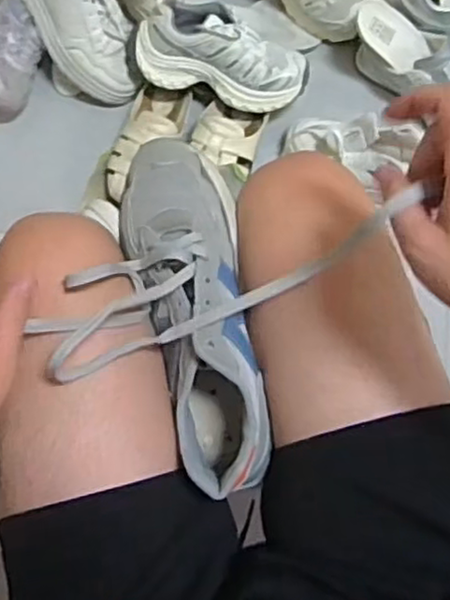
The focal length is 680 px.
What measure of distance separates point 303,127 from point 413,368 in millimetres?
610

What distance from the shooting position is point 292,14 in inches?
43.04

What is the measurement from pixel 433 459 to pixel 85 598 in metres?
0.27

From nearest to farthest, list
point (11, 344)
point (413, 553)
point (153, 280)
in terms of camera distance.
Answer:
point (11, 344), point (413, 553), point (153, 280)

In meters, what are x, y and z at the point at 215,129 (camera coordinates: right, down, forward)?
(-0.014, -0.256, 1.006)

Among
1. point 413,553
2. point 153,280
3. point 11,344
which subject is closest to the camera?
point 11,344

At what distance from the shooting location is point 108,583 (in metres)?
0.49

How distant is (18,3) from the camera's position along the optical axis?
3.286ft

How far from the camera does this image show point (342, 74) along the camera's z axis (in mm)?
1078

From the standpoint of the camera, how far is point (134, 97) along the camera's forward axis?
40.78 inches

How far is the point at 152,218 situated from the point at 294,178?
118mm

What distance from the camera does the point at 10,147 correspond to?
3.553 feet

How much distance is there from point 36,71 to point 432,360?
0.84 metres

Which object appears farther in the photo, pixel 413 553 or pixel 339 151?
pixel 339 151

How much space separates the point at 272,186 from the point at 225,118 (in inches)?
20.18

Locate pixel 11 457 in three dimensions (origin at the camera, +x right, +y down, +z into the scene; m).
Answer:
(-0.155, 0.114, 0.490)

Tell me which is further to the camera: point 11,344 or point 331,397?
point 331,397

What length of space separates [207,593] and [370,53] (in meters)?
0.87

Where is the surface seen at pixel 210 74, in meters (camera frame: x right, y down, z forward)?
(-0.023, -0.337, 1.000)

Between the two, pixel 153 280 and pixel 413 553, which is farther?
pixel 153 280

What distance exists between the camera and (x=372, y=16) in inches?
39.98

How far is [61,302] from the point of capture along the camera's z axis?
19.67 inches

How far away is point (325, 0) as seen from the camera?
103.8cm
